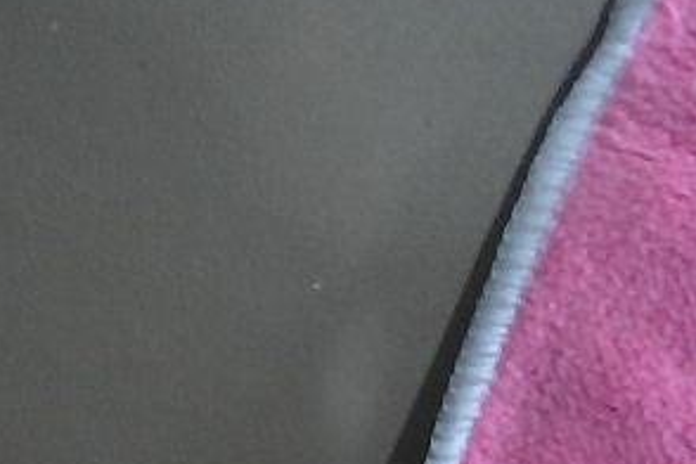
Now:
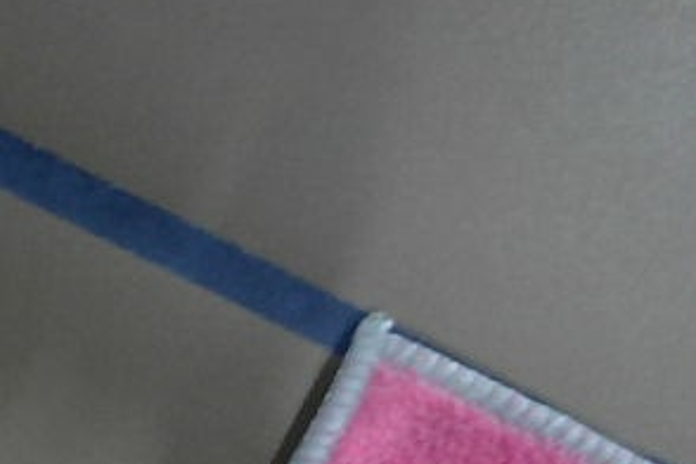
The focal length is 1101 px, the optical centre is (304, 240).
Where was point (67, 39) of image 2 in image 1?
out of view
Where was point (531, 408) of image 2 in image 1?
out of view
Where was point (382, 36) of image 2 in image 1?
out of view
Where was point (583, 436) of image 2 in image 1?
out of view
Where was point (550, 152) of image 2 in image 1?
out of view
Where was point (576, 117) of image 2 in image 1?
out of view
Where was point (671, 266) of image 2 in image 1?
out of view
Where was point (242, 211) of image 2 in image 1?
out of view
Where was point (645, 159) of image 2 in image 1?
out of view
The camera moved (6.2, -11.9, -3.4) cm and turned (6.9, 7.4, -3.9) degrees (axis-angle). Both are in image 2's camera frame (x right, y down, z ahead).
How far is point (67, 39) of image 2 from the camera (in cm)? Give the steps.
Match in image 1: out of view, so can't triangulate
Depth: about 20.9 cm
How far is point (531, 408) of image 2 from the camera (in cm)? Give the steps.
Match in image 1: out of view, so can't triangulate
Depth: about 22.2 cm
